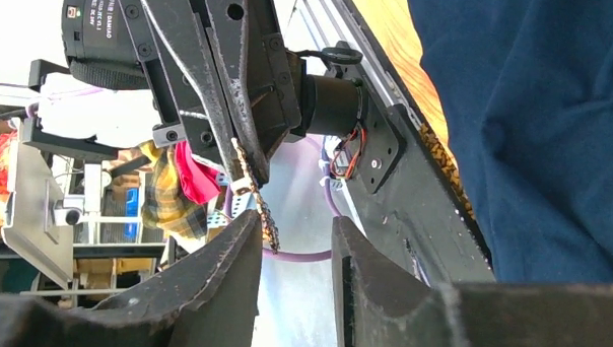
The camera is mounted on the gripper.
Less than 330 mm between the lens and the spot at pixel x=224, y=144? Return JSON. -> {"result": true}
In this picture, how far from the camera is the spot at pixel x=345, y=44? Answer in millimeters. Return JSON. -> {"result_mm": 517}
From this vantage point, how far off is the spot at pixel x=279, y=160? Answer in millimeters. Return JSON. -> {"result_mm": 727}
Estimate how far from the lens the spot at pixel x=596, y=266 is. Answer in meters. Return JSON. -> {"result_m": 0.220}
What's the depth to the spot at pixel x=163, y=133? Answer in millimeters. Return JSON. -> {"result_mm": 229}
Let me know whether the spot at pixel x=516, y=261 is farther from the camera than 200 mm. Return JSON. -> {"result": true}
